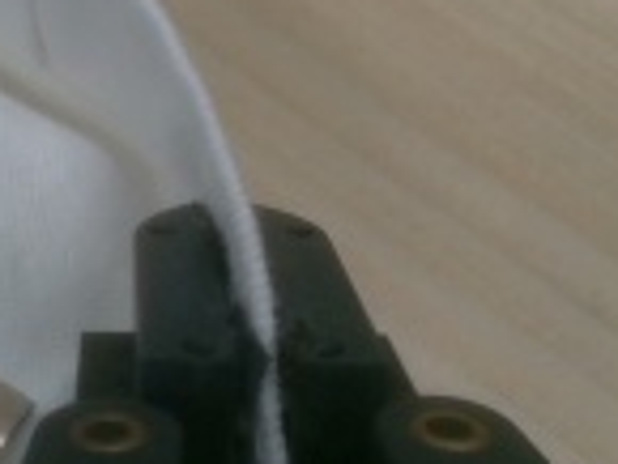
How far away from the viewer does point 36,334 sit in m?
0.14

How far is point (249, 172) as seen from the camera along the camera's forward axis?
172 mm

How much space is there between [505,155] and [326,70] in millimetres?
36

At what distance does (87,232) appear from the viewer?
0.15 meters

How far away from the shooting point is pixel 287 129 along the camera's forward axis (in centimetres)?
17.5

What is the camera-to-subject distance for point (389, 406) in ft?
0.25

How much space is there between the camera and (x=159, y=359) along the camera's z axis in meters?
0.08

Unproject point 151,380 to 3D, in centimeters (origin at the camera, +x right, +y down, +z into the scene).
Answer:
(-1.3, 1.2, 7.6)

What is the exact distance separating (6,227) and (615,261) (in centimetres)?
10.4

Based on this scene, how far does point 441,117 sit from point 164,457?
12.3cm

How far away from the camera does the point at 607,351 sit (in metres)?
0.17

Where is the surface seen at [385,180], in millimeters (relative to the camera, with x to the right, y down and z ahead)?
(13, -9, 174)

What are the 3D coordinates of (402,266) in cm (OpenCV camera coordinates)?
(1.5, 0.6, 16.9)

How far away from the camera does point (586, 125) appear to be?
18.1 cm

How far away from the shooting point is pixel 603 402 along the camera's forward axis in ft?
0.54
